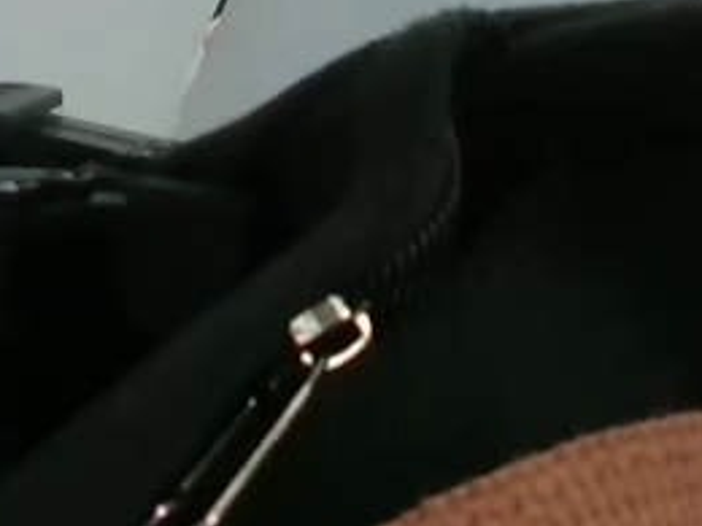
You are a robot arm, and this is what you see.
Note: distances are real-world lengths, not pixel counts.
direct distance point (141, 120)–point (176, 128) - 1.9 cm.
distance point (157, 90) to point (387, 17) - 13.3 cm.
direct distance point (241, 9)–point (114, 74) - 6.9 cm.
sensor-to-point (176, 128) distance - 81.0 cm.
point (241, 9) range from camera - 78.2 cm.
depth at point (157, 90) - 79.9 cm.
